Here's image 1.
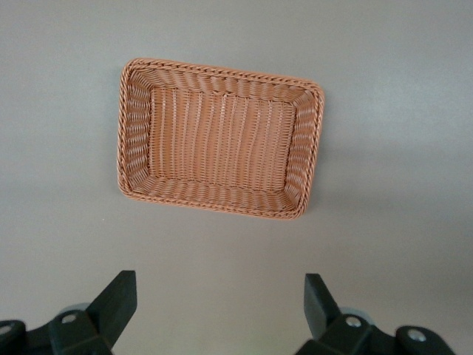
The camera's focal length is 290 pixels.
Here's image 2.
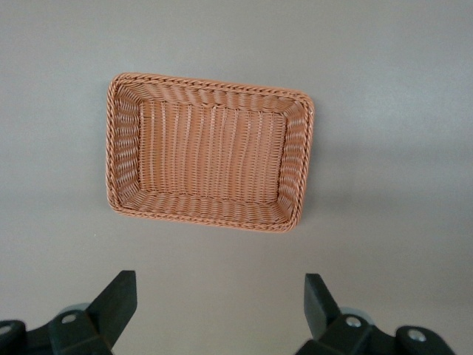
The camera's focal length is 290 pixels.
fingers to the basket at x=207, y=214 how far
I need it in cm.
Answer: Approx. 35.8cm
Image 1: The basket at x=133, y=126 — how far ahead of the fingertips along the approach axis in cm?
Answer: Approx. 36.0cm
